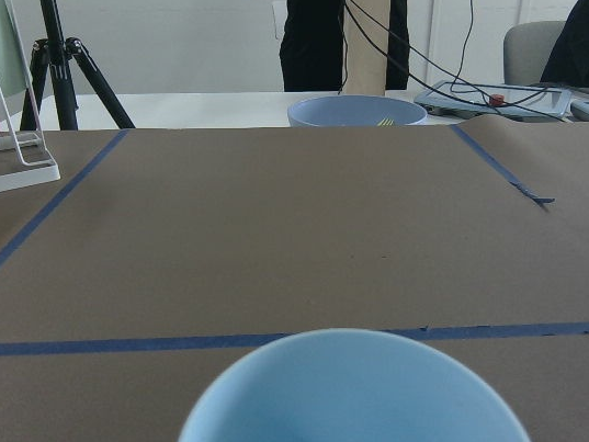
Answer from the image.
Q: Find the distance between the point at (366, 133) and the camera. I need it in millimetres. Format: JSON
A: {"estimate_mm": 601}
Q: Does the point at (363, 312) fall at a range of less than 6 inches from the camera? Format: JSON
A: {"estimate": false}
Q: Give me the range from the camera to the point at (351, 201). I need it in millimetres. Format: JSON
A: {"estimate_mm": 428}
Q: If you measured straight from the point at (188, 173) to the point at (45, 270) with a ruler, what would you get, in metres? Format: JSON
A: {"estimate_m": 0.180}
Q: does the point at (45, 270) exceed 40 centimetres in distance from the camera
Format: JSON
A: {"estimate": false}
